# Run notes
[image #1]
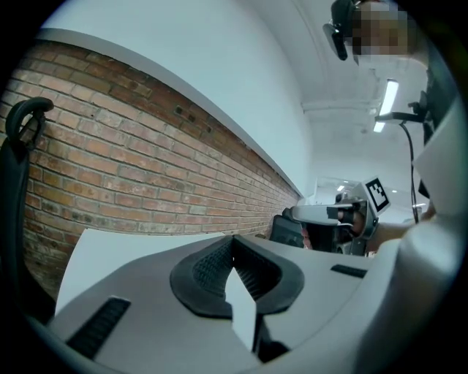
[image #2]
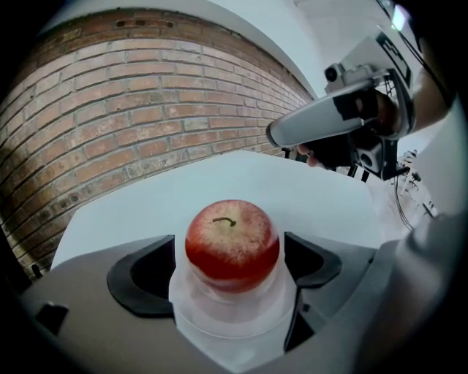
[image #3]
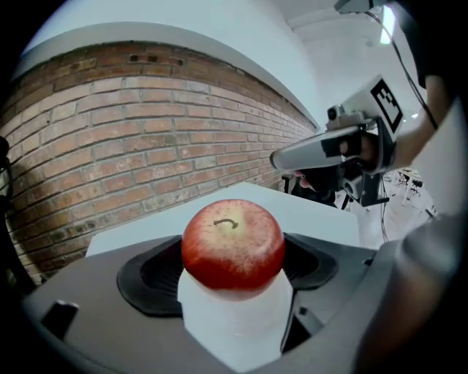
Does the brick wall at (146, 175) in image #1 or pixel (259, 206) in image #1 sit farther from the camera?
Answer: Pixel (259, 206) in image #1.
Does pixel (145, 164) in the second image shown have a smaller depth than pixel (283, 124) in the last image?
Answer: Yes.
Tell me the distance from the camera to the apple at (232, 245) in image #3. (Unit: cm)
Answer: 5.4cm.
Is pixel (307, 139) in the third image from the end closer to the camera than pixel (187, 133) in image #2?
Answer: No.
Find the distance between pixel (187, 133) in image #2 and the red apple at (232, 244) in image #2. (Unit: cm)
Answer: 44.9cm.
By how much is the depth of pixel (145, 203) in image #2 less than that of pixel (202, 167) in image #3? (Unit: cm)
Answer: 27.0cm.
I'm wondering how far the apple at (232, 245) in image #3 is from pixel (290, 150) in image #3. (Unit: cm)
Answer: 10.0cm.
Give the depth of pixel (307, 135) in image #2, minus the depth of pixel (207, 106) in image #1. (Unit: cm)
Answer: -38.1cm.
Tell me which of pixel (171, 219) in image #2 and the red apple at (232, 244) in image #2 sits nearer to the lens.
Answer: The red apple at (232, 244) in image #2.
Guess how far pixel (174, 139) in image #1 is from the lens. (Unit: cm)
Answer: 45.3cm.
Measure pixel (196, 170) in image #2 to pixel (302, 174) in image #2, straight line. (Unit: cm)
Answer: 36.3cm.
